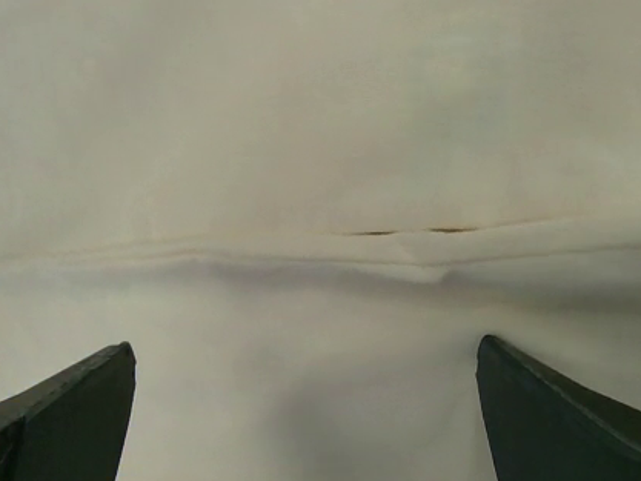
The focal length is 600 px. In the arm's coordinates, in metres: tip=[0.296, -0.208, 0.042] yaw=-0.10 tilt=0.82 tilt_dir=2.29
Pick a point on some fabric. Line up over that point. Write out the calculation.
Fabric: pixel (291, 152)
Spot straight below the gripper: (367, 320)
Gap right in the picture ≈ -0.026 m
Gap up in the picture ≈ 0.045 m
Picture right, in the arm's axes = (cos(yaw), sin(yaw)) = (cos(-0.10), sin(-0.10)) = (0.995, -0.100)
Picture up, in the arm's axes = (-sin(yaw), cos(yaw)) = (0.100, 0.995)
Move = gap right × picture right + gap up × picture up = -0.026 × (0.995, -0.100) + 0.045 × (0.100, 0.995) = (-0.021, 0.047) m
New position = tip + move = (0.296, -0.208) + (-0.021, 0.047) = (0.275, -0.161) m
Distance to move = √((-0.021)² + 0.047²) = 0.051 m
Lined up already (within 0.02 m)? 0.051 ≥ 0.02, so no
